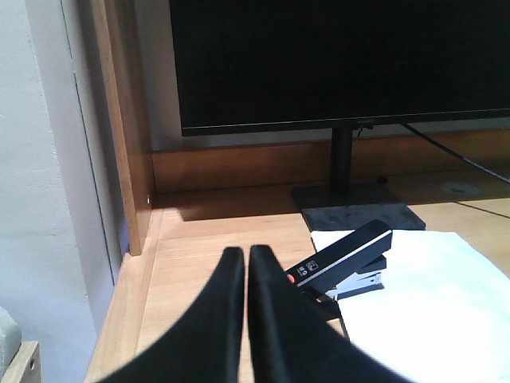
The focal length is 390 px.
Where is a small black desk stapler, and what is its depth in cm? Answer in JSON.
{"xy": [344, 270], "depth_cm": 42.5}
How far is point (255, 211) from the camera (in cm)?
68.0
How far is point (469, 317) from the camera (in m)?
0.41
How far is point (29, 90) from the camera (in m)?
0.47
